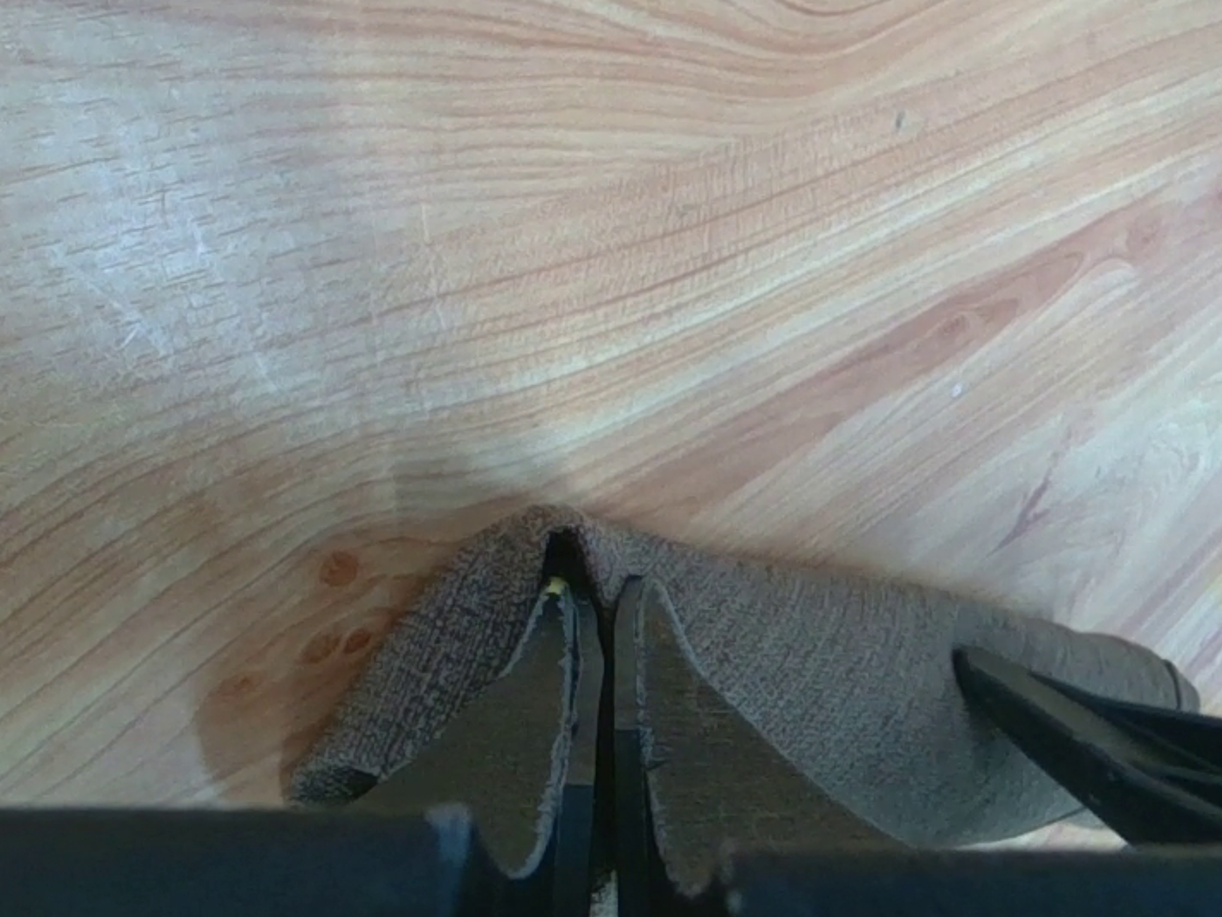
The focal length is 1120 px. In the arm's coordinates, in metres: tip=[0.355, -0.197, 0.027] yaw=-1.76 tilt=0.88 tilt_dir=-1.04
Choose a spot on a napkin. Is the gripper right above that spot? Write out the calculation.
Napkin: pixel (843, 661)
Spot straight below the gripper: (532, 566)
Gap right in the picture ≈ 0.067 m
Gap up in the picture ≈ -0.037 m
Picture right, in the arm's axes = (cos(yaw), sin(yaw)) = (cos(-1.76), sin(-1.76)) = (-0.188, -0.982)
Picture up, in the arm's axes = (-sin(yaw), cos(yaw)) = (0.982, -0.188)
Move = gap right × picture right + gap up × picture up = 0.067 × (-0.188, -0.982) + (-0.037) × (0.982, -0.188) = (-0.049, -0.059) m
New position = tip + move = (0.355, -0.197) + (-0.049, -0.059) = (0.306, -0.256) m
Length of the move = √((-0.049)² + (-0.059)²) = 0.077 m
Lined up (within 0.02 m)? 0.077 ≥ 0.02, so no
